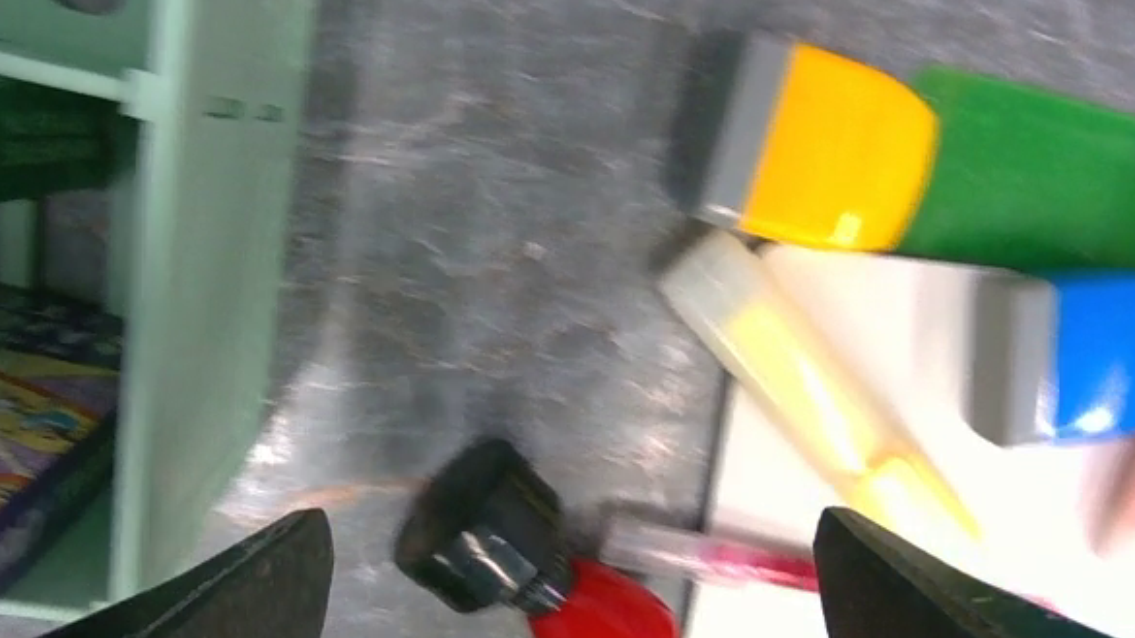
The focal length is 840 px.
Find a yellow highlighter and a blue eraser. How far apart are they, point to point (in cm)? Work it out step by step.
Yellow highlighter: pixel (722, 291), depth ≈ 20.7 cm
Blue eraser: pixel (1087, 334), depth ≈ 20.5 cm
Difference across the image ≈ 9.0 cm
Depth difference = 20.7 − 20.5 = 0.2 cm
Distance = √(difference across the image² + depth difference²) = √(9.0² + 0.2²) = 9.0 cm
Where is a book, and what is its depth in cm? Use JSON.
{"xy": [12, 140], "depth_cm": 14.1}
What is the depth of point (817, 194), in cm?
19.4
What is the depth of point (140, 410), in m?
0.123
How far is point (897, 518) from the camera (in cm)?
22.3
